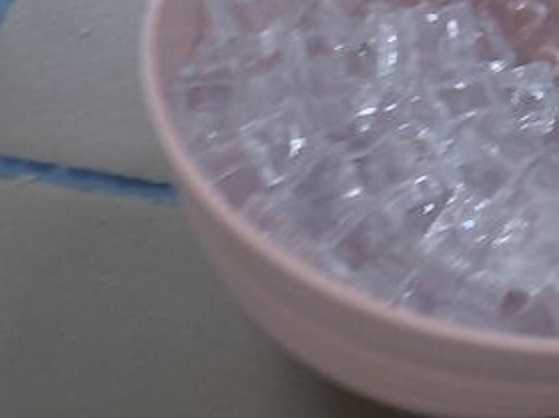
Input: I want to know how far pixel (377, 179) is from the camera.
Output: Around 0.276 meters
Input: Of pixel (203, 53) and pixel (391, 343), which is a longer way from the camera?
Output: Pixel (203, 53)
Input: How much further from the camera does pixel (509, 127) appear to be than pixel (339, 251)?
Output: Around 0.044 meters
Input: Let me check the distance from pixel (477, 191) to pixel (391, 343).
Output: Around 0.079 meters
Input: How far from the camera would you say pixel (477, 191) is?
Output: Around 0.270 meters
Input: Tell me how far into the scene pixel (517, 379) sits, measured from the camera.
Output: Around 0.210 meters
